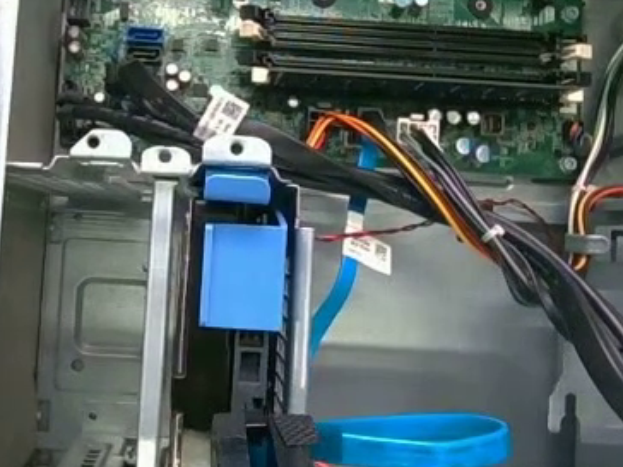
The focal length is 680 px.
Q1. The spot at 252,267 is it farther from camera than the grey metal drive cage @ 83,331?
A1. Nope.

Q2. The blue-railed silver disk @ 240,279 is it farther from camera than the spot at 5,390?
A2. Nope.

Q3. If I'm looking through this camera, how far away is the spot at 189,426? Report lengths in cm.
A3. 17.3 centimeters.

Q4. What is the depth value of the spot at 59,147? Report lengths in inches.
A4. 11.5 inches.

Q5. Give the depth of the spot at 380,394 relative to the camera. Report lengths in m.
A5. 0.340 meters.

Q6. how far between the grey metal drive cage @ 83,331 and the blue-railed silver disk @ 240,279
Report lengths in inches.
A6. 6.8 inches.

